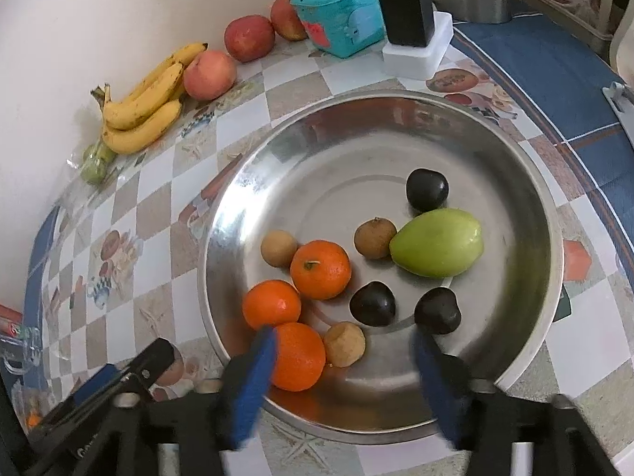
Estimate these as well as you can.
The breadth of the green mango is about 3.7 centimetres.
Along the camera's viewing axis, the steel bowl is 22.2 centimetres out.
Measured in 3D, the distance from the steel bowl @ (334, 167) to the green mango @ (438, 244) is 11.4 centimetres.
